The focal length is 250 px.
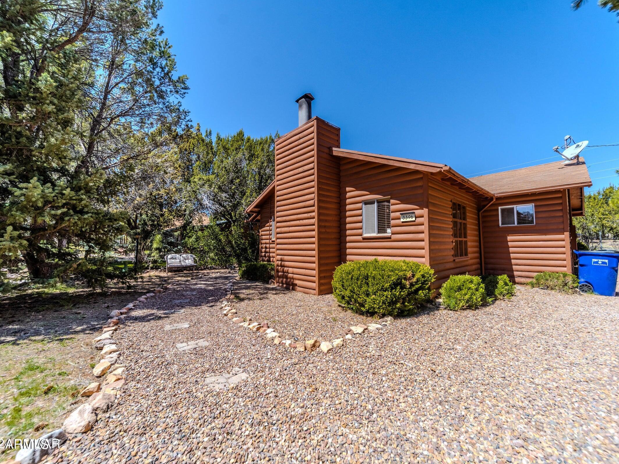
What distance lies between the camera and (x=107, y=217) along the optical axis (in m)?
7.07

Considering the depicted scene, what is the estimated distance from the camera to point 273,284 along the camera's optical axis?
1023 centimetres

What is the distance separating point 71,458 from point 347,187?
7.79 metres

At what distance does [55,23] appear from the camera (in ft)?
28.0

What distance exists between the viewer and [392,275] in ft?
17.3

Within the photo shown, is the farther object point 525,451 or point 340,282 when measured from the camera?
point 340,282

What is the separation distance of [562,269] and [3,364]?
44.5 ft

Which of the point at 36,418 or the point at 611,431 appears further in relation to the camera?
the point at 36,418

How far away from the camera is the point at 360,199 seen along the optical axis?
310 inches

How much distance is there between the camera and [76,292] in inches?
338

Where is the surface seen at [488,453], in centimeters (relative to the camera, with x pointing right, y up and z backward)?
(145, -178, -190)

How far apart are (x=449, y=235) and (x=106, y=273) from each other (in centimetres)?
1071

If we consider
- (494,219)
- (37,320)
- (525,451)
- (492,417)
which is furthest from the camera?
(494,219)

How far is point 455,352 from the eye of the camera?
3.71 m

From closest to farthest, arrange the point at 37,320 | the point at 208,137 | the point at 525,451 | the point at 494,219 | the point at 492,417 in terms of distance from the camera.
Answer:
the point at 525,451, the point at 492,417, the point at 37,320, the point at 494,219, the point at 208,137

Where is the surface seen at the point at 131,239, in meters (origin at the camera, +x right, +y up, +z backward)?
(-11.19, -0.46, -16.18)

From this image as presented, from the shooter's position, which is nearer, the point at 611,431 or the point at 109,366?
the point at 611,431

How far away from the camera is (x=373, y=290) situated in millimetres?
5339

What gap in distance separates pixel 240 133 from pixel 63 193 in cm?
1367

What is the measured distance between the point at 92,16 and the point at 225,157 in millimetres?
10129

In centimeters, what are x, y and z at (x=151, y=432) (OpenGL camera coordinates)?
(-139, -178, -226)

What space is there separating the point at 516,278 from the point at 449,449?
978 centimetres

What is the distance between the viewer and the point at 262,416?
243cm
